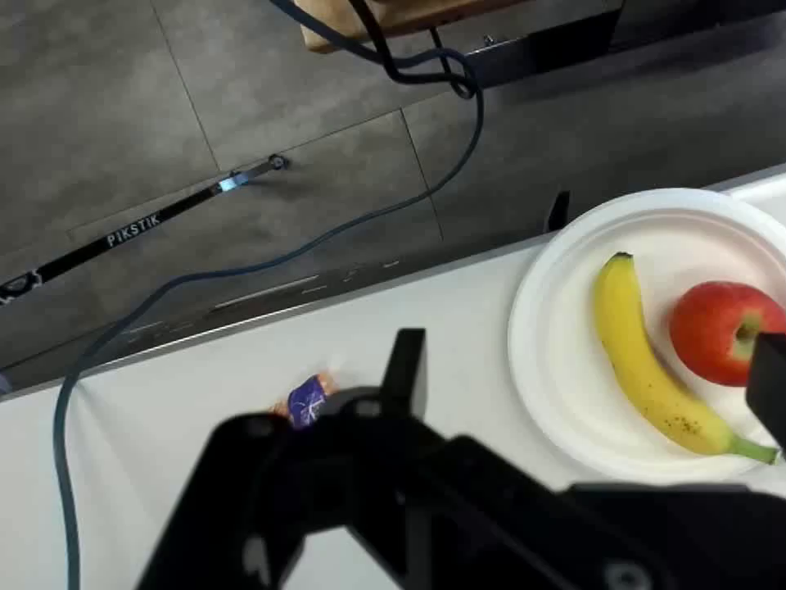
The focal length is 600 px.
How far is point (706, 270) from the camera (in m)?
0.429
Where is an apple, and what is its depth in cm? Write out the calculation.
Pixel: (720, 328)
Opposite edges: (687, 367), (762, 290)
Span in pixels = √((762 - 687)² + (367 - 290)²) = 107 px
Actual span ≈ 6.9 cm
Distance from the camera = focal length × actual span / span in pixels = 600 × 6.9 / 107 = 38.7 cm
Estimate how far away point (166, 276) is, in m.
1.571
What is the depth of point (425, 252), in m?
1.428
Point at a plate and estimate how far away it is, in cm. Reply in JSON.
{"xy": [548, 410], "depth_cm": 46.8}
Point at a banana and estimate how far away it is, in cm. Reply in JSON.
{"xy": [643, 369], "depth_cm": 43.1}
